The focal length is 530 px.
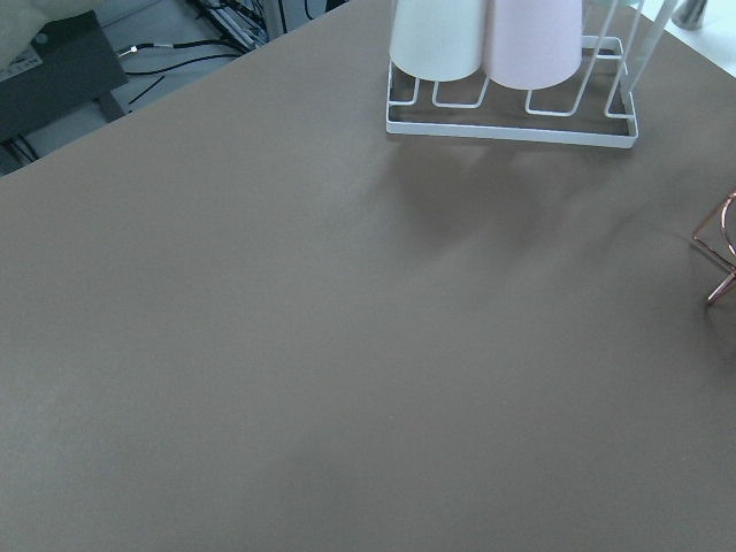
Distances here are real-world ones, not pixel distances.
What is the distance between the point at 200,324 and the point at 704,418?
0.373m

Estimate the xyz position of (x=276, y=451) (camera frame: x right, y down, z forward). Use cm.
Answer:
(-6.3, 11.9, 36.8)

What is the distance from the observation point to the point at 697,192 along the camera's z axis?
463mm

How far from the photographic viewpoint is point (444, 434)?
0.372 meters

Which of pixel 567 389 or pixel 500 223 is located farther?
pixel 500 223

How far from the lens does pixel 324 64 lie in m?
0.538

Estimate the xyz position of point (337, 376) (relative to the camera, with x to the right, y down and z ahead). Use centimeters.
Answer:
(-2.3, 7.2, 39.3)

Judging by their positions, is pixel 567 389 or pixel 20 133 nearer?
pixel 567 389

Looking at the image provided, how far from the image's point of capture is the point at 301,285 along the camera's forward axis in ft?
1.399

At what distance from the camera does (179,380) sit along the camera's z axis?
0.392m

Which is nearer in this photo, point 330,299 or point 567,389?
point 567,389

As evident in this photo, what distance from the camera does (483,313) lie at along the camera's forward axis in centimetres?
41.4

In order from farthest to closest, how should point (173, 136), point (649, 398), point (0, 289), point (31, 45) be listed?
point (31, 45), point (173, 136), point (0, 289), point (649, 398)

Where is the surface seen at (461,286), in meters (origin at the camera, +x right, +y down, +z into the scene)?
(0.074, 0.006, 0.425)

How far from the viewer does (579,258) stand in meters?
0.435

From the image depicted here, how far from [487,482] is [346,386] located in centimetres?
11.5

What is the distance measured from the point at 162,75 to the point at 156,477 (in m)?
1.439

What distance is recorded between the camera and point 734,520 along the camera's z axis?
1.129ft

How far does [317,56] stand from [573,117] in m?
0.258

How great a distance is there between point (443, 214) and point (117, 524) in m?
0.331

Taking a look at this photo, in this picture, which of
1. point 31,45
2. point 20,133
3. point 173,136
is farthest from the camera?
point 20,133

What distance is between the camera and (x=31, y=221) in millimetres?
455

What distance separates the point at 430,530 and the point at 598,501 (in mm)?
112
